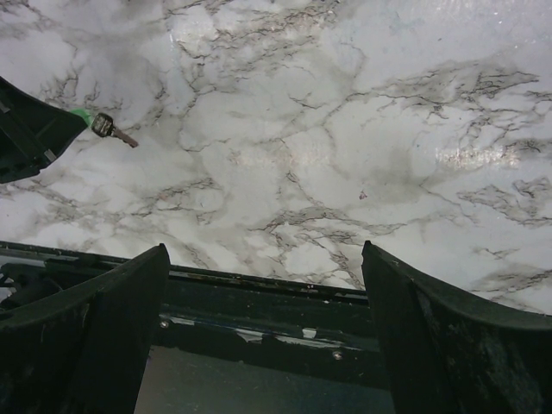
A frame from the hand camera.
Left or right: where is the key at (102, 127) relative to the jaws? Answer in JSON.
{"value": "left"}
Going 10 centimetres along the direction the fingers point: short of the key at (102, 127) still? Answer in JSON.
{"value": true}
